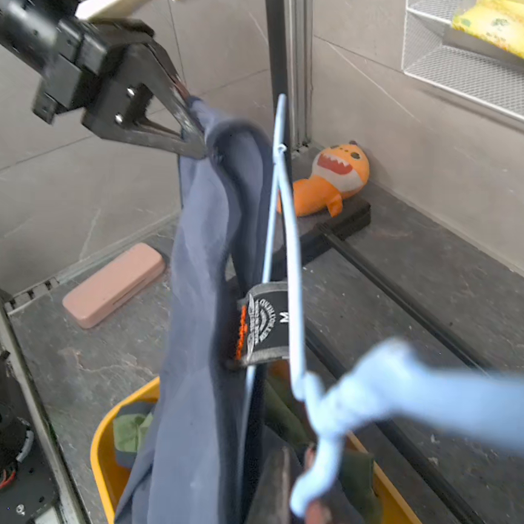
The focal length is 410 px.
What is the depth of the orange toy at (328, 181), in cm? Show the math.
Actual size ≈ 8.8 cm
Opposite edges: (313, 167), (346, 197)
Apparent size = sqrt((346 - 313)^2 + (197 - 167)^2) = 45 px
Depth = focal length * actual size / apparent size = 410 * 8.8 / 45 = 80.2 cm
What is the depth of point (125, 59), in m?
0.268
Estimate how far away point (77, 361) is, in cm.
61.5
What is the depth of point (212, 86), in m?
0.831
